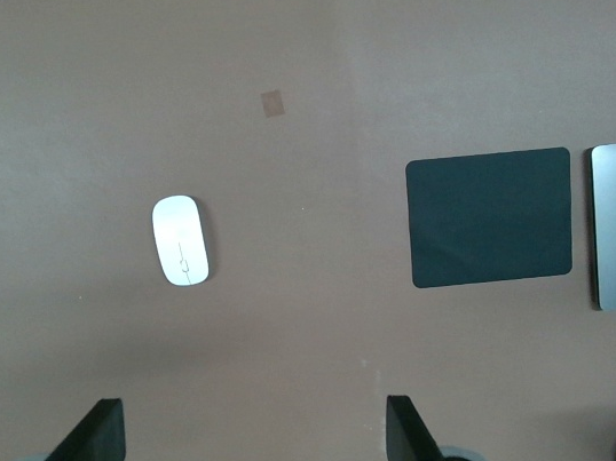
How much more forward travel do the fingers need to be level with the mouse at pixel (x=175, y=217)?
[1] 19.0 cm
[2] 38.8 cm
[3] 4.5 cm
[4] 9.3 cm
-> 2
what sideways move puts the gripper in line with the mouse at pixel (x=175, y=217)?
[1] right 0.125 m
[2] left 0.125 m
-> 2
